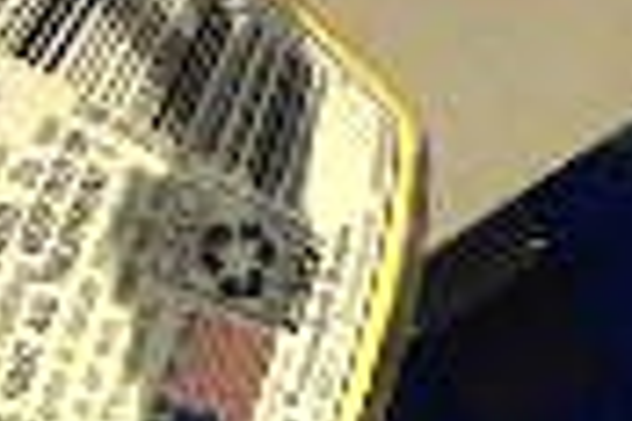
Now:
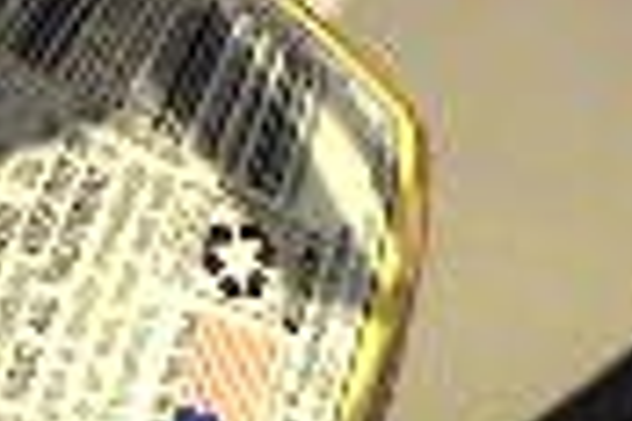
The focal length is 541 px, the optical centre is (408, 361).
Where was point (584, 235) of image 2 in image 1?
[453, 76]
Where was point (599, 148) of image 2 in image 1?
out of view
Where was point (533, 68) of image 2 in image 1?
out of view
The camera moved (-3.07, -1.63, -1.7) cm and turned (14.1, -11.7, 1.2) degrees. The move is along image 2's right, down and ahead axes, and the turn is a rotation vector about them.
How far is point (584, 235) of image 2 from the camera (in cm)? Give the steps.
In image 1: (453, 76)
Lens distortion: too large to triangulate
Estimated depth ~ 40.8 cm
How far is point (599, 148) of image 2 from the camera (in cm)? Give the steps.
In image 1: out of view, so can't triangulate
Estimated depth ~ 35.0 cm
